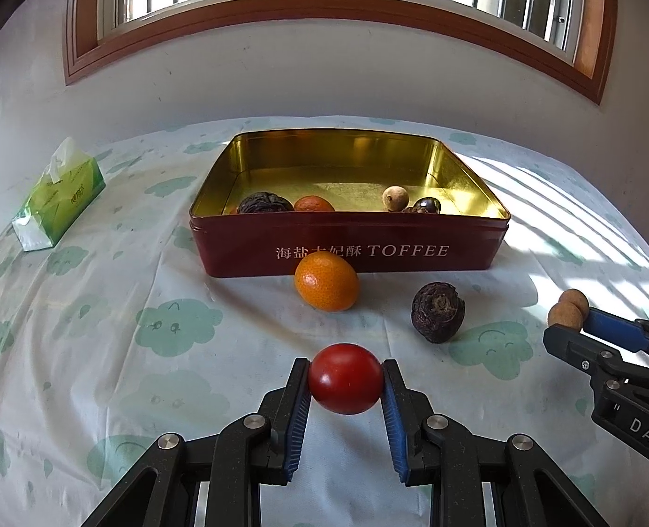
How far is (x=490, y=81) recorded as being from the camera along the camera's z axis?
52.2cm

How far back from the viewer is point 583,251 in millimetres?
247

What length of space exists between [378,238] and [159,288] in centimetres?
16.2

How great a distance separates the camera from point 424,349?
0.16 m

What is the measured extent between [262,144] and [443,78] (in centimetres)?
51.6

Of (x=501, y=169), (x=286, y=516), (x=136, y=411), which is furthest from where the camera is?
(x=501, y=169)

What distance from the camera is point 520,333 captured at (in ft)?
0.55

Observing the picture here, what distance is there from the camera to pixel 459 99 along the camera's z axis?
56.7 centimetres

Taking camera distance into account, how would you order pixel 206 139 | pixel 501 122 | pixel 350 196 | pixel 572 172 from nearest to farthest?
pixel 350 196 < pixel 206 139 < pixel 572 172 < pixel 501 122

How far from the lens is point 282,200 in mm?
177

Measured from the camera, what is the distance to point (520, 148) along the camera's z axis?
1.636 feet

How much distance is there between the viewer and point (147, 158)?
15.41 inches

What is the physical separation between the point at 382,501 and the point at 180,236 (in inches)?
9.67

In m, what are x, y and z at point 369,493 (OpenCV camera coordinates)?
(0.019, 0.105, 0.100)

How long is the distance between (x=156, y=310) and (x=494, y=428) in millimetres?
227

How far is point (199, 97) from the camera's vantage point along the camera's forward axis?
0.57 metres

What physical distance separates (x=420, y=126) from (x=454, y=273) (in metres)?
0.41

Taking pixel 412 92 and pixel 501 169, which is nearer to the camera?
pixel 501 169

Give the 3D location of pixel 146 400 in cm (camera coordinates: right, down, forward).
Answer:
(-10.4, 7.5, 12.8)

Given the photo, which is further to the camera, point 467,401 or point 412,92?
point 412,92

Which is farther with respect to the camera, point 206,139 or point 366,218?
point 206,139

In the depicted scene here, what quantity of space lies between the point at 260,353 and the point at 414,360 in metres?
0.09

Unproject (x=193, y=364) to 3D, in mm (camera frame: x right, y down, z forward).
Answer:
(-77, 57, 148)
